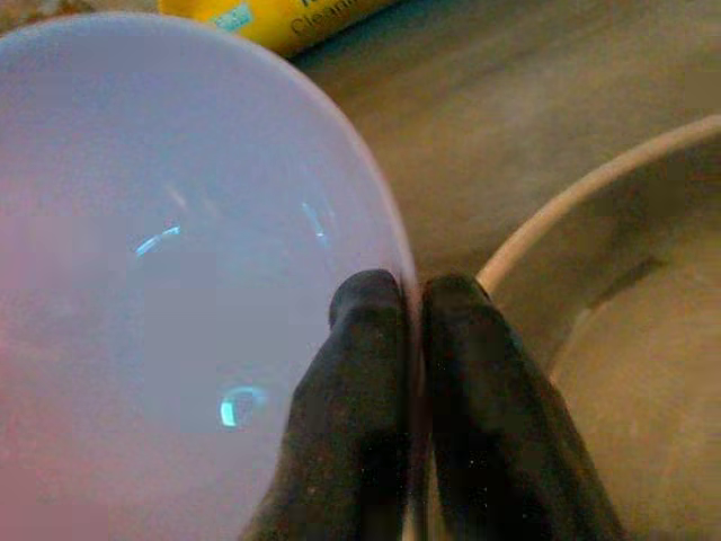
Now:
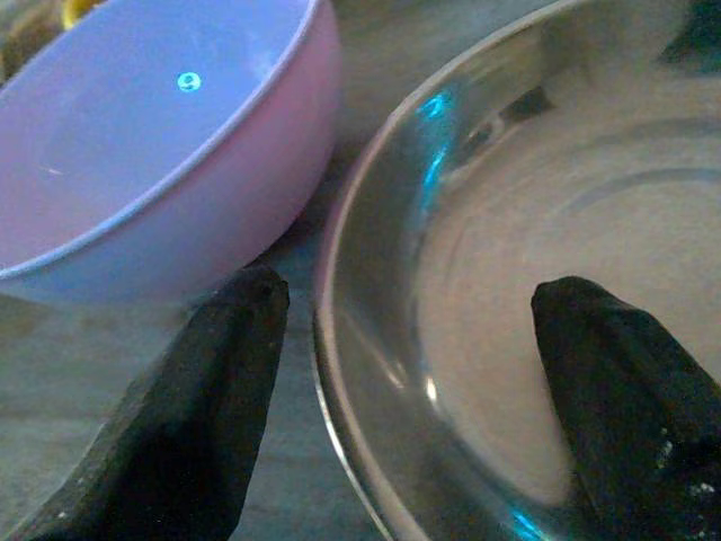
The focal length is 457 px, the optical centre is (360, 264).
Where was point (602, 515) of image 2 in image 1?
on the gripper
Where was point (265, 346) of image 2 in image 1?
on the gripper
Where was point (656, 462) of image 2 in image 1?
on the gripper
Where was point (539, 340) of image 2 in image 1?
on the gripper
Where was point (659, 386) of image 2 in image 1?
on the gripper
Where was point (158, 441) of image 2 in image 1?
on the gripper
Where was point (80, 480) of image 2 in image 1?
on the gripper
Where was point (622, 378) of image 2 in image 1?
on the gripper
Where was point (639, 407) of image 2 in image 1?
on the gripper
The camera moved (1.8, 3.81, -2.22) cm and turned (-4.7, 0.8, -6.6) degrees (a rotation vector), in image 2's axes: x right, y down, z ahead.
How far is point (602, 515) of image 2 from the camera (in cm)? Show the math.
Same point in image 1: it moves with the camera, so can't triangulate
Depth by eye ≈ 7.5 cm
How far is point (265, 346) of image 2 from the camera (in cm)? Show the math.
Same point in image 1: it moves with the camera, so can't triangulate
Depth by eye ≈ 8.4 cm
